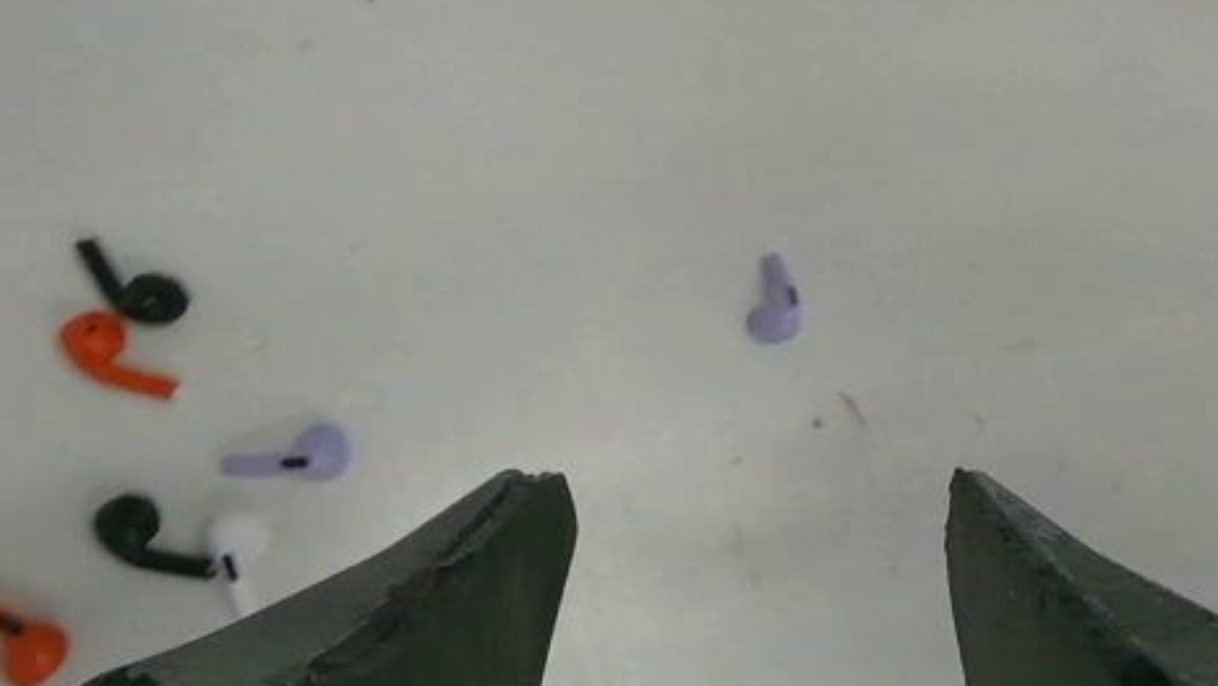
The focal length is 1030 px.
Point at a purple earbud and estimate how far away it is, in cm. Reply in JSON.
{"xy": [773, 324], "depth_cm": 36.2}
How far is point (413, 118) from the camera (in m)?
0.329
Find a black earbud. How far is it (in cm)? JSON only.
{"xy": [152, 298], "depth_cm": 28.1}
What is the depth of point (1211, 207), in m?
0.482
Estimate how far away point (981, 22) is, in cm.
44.4
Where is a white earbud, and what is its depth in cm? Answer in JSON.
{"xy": [238, 538], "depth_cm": 28.3}
